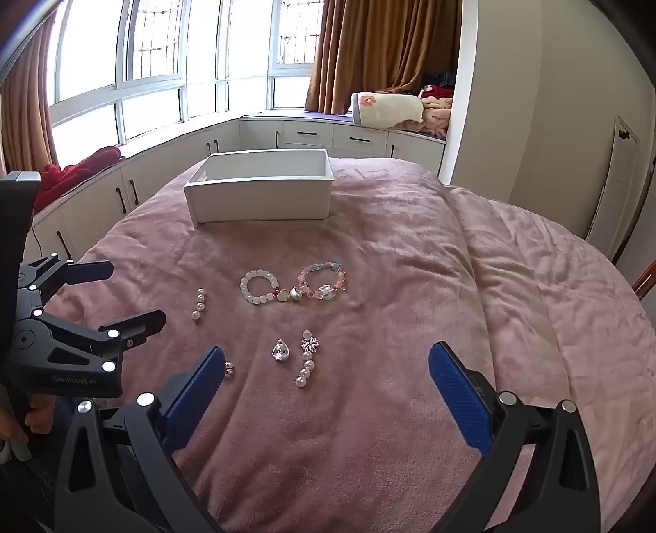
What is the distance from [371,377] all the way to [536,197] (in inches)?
61.62

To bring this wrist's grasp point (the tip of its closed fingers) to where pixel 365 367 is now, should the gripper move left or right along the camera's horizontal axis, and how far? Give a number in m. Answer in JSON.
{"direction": "right", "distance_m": 0.041}

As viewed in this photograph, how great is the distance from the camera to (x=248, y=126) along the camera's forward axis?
1541mm

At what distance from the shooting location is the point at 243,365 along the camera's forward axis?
0.271m

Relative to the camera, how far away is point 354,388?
0.806 ft

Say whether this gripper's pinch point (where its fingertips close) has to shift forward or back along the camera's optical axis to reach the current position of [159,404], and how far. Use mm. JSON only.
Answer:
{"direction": "back", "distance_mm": 70}

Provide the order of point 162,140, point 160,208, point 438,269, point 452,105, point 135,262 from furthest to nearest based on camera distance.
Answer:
point 452,105 > point 162,140 > point 160,208 > point 135,262 > point 438,269

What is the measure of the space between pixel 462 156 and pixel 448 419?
127.9cm

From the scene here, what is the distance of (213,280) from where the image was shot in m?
0.365

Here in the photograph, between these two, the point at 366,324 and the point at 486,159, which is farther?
the point at 486,159

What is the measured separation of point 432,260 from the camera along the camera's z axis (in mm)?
352

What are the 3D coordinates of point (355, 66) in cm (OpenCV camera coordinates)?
(21.3, -160.3, 146.8)

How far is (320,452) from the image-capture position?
0.195 metres

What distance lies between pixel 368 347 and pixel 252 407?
0.148 metres

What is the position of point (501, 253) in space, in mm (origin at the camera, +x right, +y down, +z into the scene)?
(368, -42, 443)

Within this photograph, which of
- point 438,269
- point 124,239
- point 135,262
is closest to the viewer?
point 438,269

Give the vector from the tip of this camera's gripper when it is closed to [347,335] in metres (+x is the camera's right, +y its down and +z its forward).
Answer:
(0.023, 0.041, 0.172)

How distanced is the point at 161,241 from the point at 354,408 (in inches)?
18.15

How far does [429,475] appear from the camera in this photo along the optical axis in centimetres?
15.9

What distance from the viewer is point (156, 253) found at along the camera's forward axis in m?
0.399

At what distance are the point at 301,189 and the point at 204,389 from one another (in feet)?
1.372

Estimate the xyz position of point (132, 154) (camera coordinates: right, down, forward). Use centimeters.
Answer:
(-91.2, -55.1, 81.0)

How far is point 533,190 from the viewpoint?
105.9 cm

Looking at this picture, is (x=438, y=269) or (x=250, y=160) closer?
(x=438, y=269)

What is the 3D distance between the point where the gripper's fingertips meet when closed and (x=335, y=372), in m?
0.152

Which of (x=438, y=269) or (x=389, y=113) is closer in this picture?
(x=438, y=269)

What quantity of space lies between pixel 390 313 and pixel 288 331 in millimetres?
129
